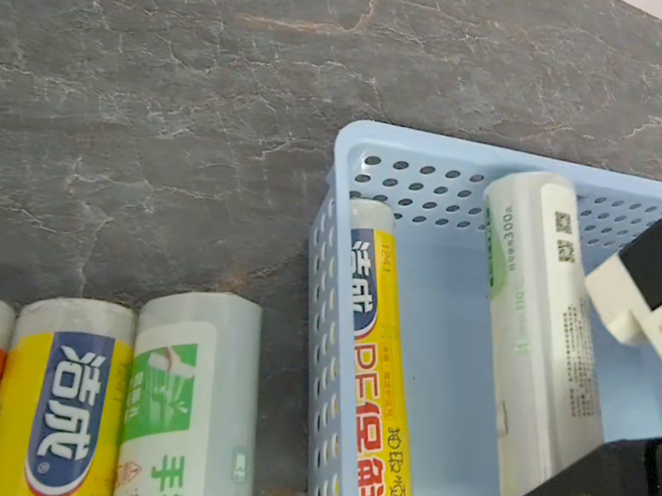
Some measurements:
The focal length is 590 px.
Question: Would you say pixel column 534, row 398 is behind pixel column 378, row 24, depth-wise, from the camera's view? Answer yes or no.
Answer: no

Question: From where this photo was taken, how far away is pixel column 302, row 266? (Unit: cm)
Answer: 34.1

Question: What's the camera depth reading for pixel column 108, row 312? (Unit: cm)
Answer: 27.0

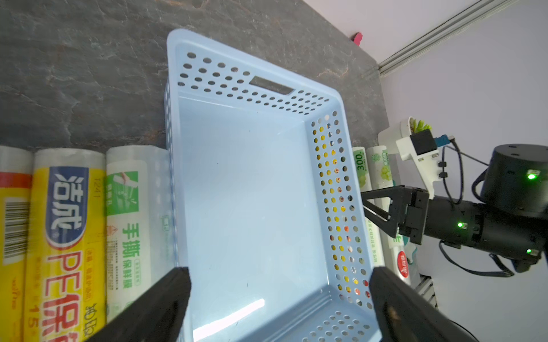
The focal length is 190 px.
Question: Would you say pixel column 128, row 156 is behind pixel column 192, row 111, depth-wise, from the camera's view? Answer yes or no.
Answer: no

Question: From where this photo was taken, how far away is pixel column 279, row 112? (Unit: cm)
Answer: 32.2

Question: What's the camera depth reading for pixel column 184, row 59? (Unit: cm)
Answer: 18.5

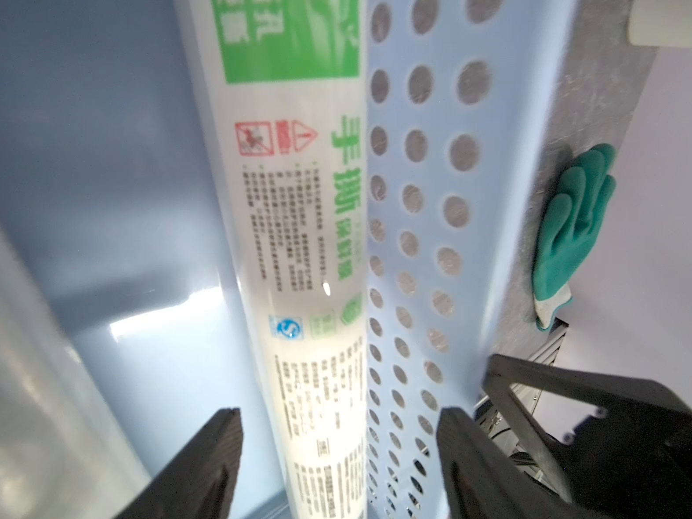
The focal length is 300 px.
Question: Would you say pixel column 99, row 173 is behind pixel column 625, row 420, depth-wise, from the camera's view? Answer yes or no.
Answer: no

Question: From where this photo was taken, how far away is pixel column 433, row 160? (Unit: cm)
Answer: 8.3

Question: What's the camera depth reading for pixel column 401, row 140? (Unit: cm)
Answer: 8.9

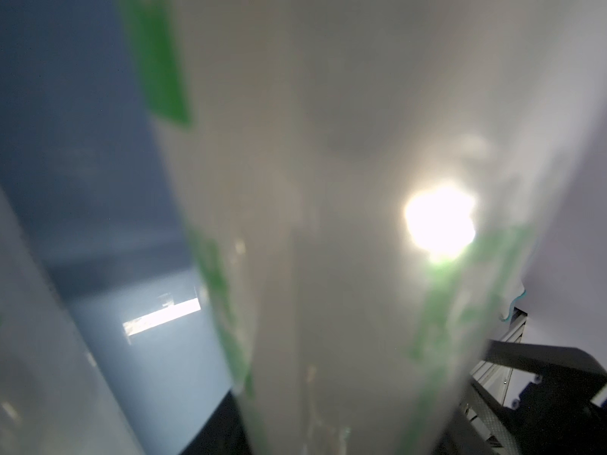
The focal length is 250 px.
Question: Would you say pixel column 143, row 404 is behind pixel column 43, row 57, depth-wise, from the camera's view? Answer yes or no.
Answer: yes

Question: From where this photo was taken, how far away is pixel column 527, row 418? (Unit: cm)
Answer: 11.5

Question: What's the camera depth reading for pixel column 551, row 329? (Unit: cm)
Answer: 44.0

